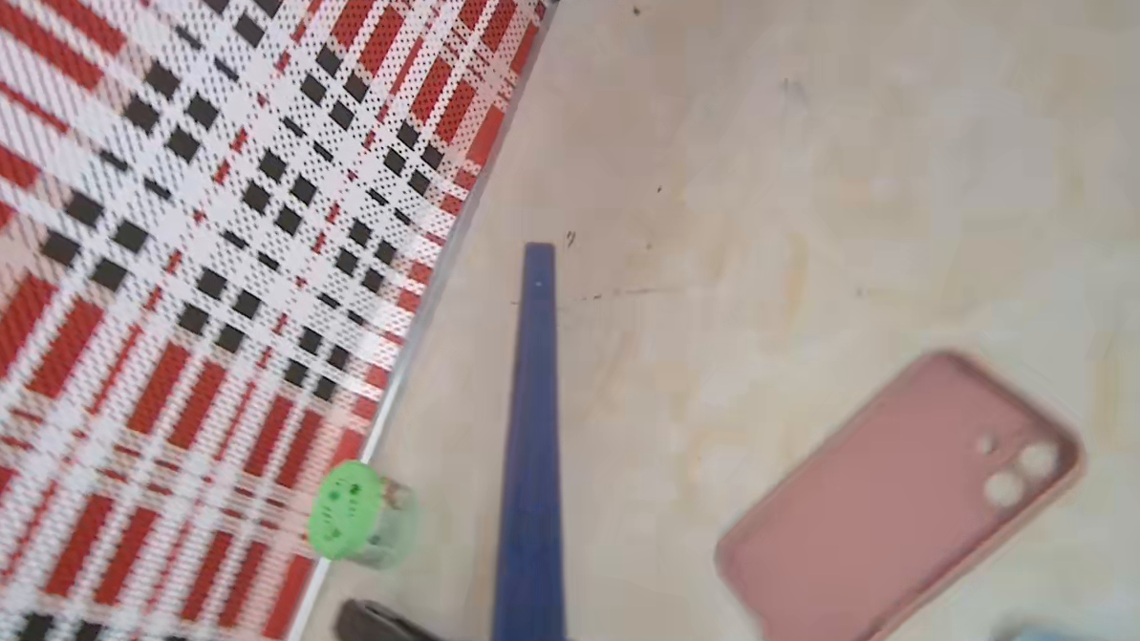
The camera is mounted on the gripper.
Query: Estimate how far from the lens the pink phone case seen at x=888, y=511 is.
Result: 29.9 cm.
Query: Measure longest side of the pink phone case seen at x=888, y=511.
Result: 15.2 cm.
